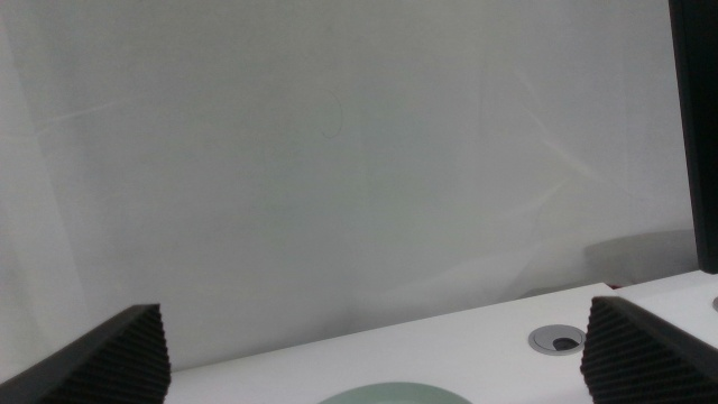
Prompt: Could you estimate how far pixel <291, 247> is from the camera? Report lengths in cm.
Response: 59.8 centimeters

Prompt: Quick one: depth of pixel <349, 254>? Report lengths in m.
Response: 0.612 meters

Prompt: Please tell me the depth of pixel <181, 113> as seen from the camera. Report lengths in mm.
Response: 548 millimeters

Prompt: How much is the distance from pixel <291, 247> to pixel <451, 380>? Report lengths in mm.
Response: 233 millimeters

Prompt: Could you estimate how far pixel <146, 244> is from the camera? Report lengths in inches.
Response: 22.6 inches

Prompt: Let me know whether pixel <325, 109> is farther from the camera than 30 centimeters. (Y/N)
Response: Y

